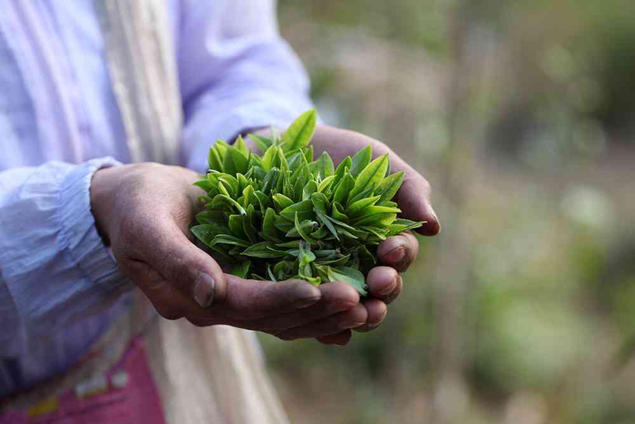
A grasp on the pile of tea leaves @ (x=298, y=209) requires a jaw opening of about one hundred twenty millimetres.
